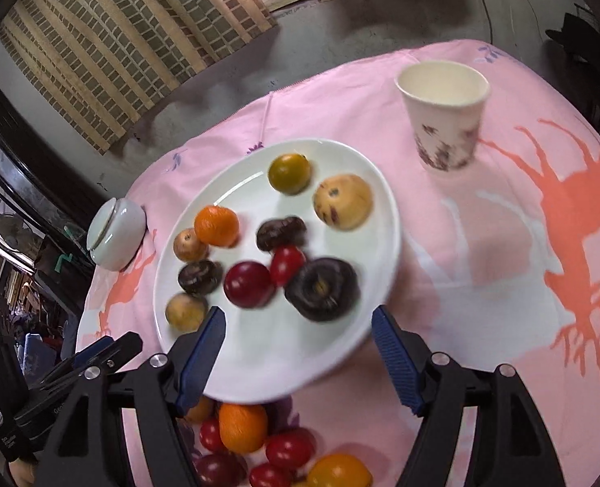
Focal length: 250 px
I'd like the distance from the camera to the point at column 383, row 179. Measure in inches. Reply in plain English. The camera is separated from the point at column 383, row 179 by 7 in.
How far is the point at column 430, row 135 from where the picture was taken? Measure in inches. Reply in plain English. Judging by eye, the point at column 430, row 135 is 6 in from the camera.
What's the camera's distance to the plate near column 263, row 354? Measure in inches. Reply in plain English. The depth of the plate near column 263, row 354 is 7 in.
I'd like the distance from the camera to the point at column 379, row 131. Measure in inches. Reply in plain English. The depth of the point at column 379, row 131 is 10 in.
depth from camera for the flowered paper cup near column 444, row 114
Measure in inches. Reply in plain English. Along the camera's viewing axis, the flowered paper cup near column 444, row 114 is 5 in out.
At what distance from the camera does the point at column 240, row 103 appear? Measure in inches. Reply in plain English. Measured from the camera, the point at column 240, row 103 is 32 in away.
